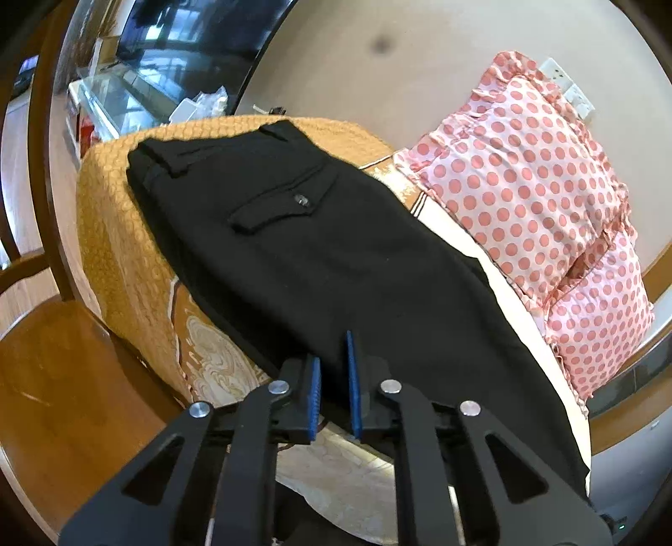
**Question:** Is the surface at (492, 124) less than 30 centimetres from the camera? Return a boolean.
**Answer:** false

**Question:** So which is further, the surface at (286, 439) or the surface at (219, 146)? Answer in a sentence.
**Answer:** That would be the surface at (219, 146).

**Question:** Between the surface at (350, 227) and the surface at (332, 438), what's closest to the camera? Tell me briefly.
**Answer:** Going with the surface at (332, 438).

**Question:** depth of the surface at (346, 188)
Tell me briefly.
**Answer:** Somewhere near 22.2 centimetres.

**Question:** distance camera the surface at (259, 411)
Tell me briefly.
**Answer:** Estimated at 6.3 centimetres.

**Question:** Straight-line distance, the surface at (332, 438) to the surface at (219, 146)? Tell me briefly.
**Answer:** Straight line: 21.1 centimetres.

**Question:** How far from the surface at (286, 439) is the surface at (346, 188)? Answer in a sentence.
**Answer:** They're about 20.4 centimetres apart.

